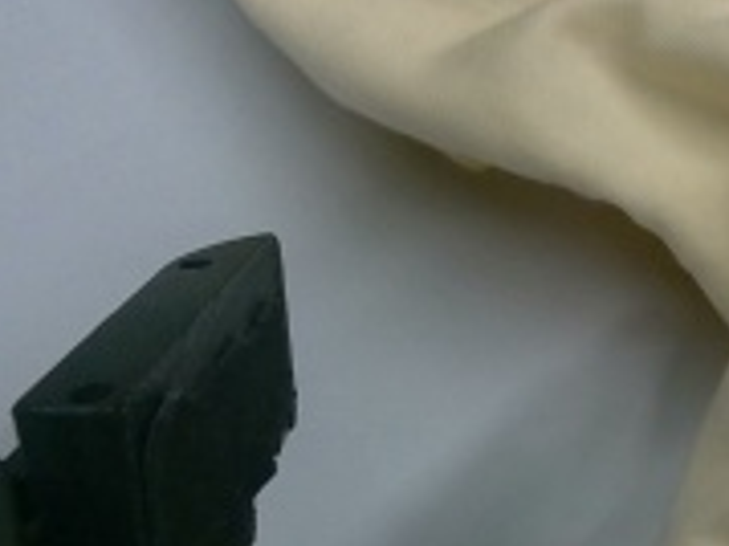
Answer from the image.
<question>From this vantage point, how far off is the spot at pixel (10,328)? Use cm.</question>
<answer>15.2 centimetres</answer>
<question>How far apart are the spot at pixel (10,328) and the spot at pixel (59,63) in real space, point to point? Use cm.</question>
<answer>5.4 centimetres</answer>
<question>Give the depth of the spot at pixel (515,425) relative to the camera. Use cm.</question>
<answer>14.6 centimetres</answer>
<question>Please tell me whether the spot at pixel (682,128) or the spot at pixel (59,63) is farther from the camera.</question>
<answer>The spot at pixel (59,63)</answer>
